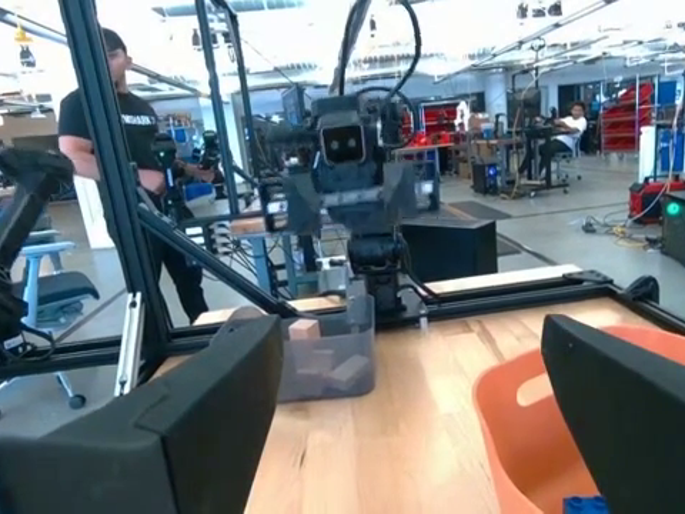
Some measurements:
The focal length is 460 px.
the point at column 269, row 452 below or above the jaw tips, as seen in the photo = below
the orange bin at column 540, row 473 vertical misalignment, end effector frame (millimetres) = down: 232
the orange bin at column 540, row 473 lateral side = right
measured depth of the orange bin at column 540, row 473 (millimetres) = 358
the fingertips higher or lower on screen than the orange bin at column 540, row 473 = higher
